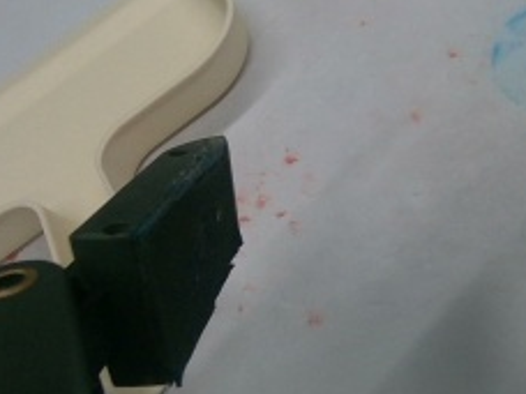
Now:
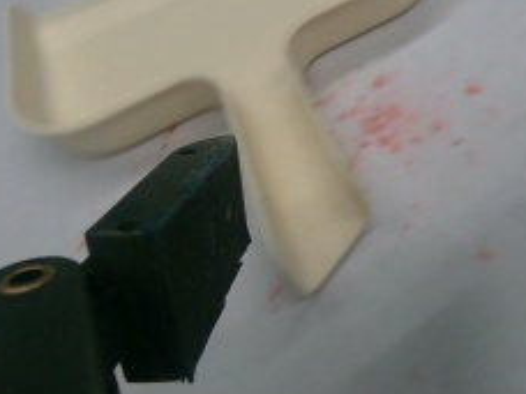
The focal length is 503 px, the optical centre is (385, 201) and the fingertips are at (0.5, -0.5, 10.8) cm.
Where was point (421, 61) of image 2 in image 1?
[241, 140]
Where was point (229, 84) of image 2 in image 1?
[45, 209]
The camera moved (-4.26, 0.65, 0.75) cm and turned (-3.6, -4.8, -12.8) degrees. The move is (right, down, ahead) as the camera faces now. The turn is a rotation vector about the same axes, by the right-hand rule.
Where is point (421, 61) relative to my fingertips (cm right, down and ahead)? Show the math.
In image 1: (241, 140)
Lens distortion: small
Corrected for the turn = (241, 140) rotated by (3.6, 4.8, 12.8) degrees = (304, 84)
Shift in x = 304 − 421 = -117 px
Pixels from centre = 304 − 385 = -81 px
Depth = (focal length × move right − pixels from centre × move ahead) ÷ shift = (503 × (-4.26) − (-81) × 0.75) ÷ (-117) = (-2142.78 − (-60.75)) ÷ (-117) = -2082.03 ÷ (-117) = 17.8 cm
Right of the camera = (x − centre x) × depth ÷ focal length = (421 − 385) × 17.8 ÷ 503 = 1.3 cm
Down from the camera = (y − centre y) × depth ÷ focal length = (61 − 201) × 17.8 ÷ 503 = -5.0 cm
From the fingertips = (right, down, depth) − fingertips = (1.3, -5.0, 17.8) − (0.5, -0.5, 10.8) = (0.8, -4.5, 7.0) cm
Would the fingertips close on that exact spot? no
